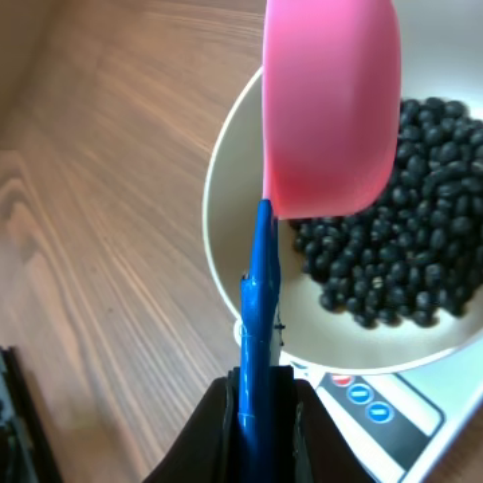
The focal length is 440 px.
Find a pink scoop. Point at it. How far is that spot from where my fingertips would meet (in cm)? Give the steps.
Where the fingertips would meet: at (262, 400), depth ≈ 9.5 cm
Pink scoop: at (332, 66), depth ≈ 10.2 cm
Ahead = object depth - fingertip depth = 10.2 - 9.5 = 0.7 cm
Right of the fingertips ≈ 1.6 cm
Down from the fingertips ≈ -7.6 cm
Straight-line distance = √(ahead² + right² + down²) = √(0.7² + 1.6² + (-7.6)²) = 7.8 cm
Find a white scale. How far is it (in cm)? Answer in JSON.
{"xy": [400, 413], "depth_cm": 22.6}
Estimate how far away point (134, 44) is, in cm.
53.7
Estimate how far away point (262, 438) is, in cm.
7.2
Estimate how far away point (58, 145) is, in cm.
61.0
